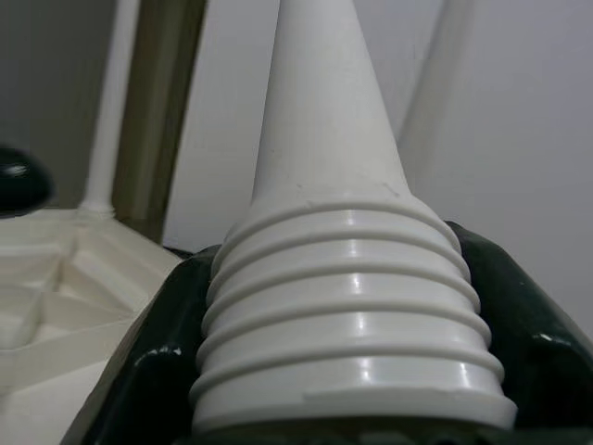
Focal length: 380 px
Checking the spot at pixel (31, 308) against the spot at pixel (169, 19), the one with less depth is the spot at pixel (31, 308).
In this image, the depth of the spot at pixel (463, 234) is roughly 75 millimeters.
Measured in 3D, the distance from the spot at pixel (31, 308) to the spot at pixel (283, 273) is 398 millimeters.
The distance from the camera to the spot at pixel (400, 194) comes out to 63 millimeters.
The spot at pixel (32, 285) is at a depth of 397 millimeters.
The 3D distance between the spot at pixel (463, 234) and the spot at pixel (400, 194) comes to 21 millimeters.
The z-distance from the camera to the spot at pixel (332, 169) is 65 millimeters.
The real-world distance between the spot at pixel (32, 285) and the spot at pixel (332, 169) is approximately 450 millimeters.
